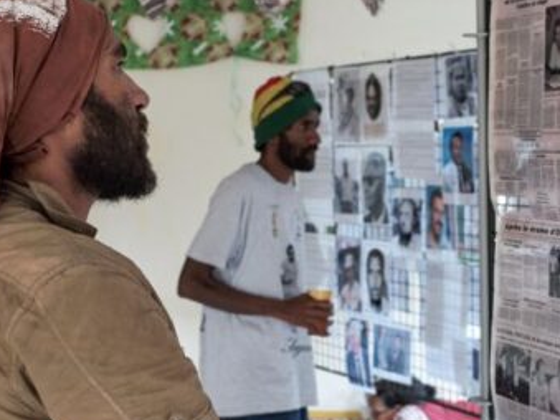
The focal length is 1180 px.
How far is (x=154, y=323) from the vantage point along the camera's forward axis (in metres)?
1.33

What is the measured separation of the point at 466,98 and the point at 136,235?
3974 millimetres

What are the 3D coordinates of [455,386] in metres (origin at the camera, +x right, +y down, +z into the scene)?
(0.56, 0.56, 3.71)

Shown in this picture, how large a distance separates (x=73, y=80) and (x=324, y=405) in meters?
6.19

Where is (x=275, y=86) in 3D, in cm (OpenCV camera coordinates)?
(-1, -38, 363)

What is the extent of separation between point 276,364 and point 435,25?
432cm

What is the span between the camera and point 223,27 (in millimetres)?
7067

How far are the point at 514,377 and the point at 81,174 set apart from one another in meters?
0.83

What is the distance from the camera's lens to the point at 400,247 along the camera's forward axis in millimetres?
4102

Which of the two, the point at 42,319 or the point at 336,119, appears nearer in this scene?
the point at 42,319

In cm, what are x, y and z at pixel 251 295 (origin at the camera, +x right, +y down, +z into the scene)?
(-8, 23, 324)

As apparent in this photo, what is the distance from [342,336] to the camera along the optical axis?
178 inches

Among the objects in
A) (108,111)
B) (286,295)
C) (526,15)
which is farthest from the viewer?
(286,295)

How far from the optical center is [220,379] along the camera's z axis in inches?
128

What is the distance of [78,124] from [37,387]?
14.3 inches

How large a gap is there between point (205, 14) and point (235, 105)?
23.0 inches

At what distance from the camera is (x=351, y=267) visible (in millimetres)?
4391

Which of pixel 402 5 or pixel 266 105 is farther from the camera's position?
pixel 402 5

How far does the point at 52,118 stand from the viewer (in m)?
1.48

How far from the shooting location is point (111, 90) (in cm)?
154

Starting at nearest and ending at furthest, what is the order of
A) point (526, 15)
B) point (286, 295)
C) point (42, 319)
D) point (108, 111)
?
point (42, 319)
point (108, 111)
point (526, 15)
point (286, 295)

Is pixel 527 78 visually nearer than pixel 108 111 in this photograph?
No

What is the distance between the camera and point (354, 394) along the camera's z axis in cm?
746
